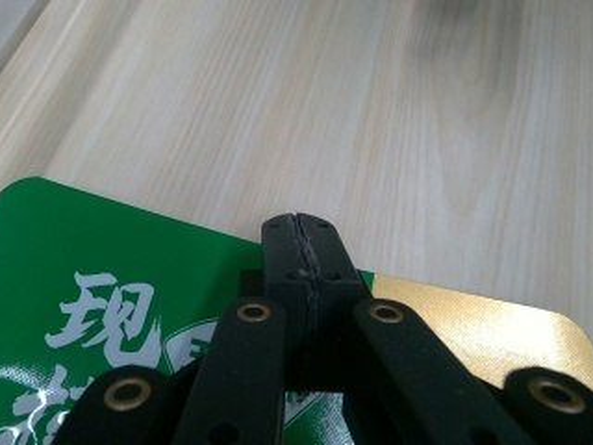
Between the point at (37, 243) and the point at (427, 21), which is at greater depth?
a: the point at (37, 243)
b: the point at (427, 21)
b
Could you tell me how far apart the point at (37, 243) and the point at (241, 277) really are?
a: 2.4 inches
b: 4.1 inches
a
Find out if the point at (288, 429) is farther than 2 inches from the camera
a: Yes
b: No
a
